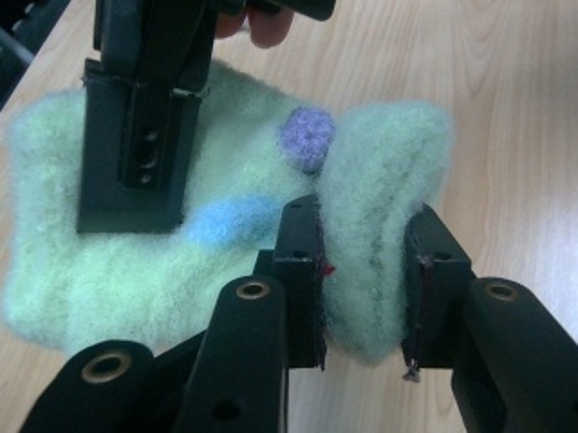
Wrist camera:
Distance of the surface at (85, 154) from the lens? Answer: 9.3 centimeters from the camera.
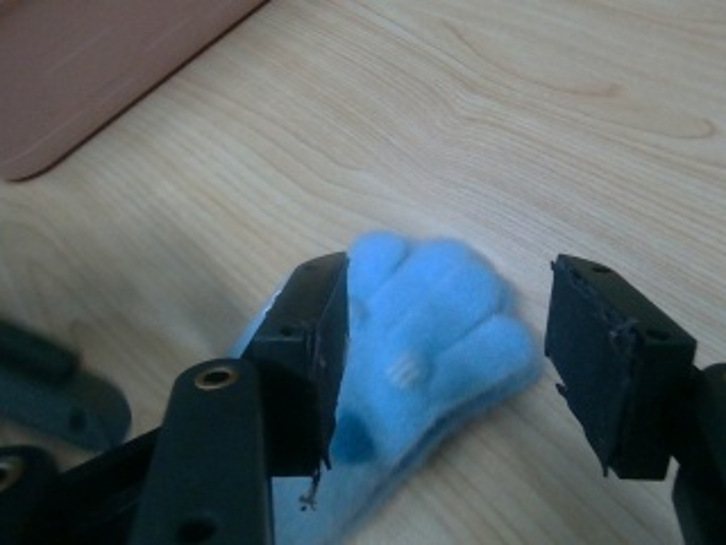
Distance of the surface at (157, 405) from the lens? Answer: 18.8 centimeters from the camera.
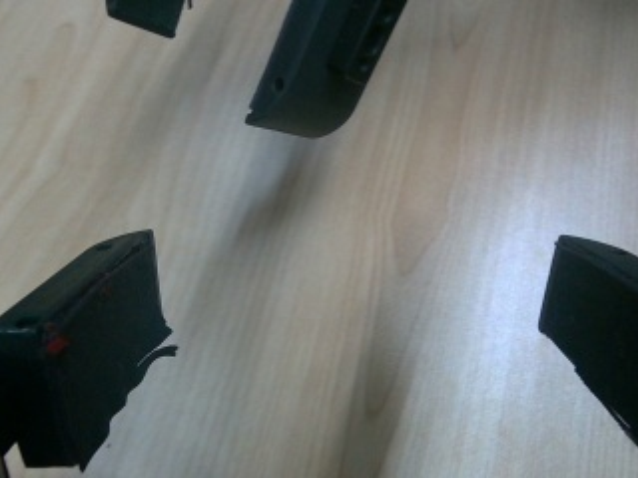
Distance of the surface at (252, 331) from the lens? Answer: 17.9 centimeters from the camera.
